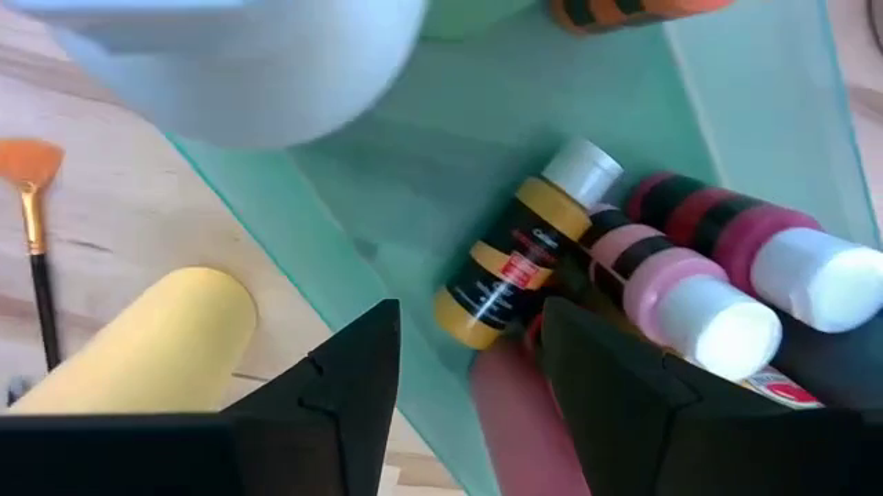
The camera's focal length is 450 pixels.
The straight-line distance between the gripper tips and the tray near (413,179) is 109 mm.
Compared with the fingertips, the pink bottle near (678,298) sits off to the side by 62 mm right.
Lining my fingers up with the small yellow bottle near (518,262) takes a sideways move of 21 mm right.
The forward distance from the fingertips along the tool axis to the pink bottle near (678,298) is 27 mm.
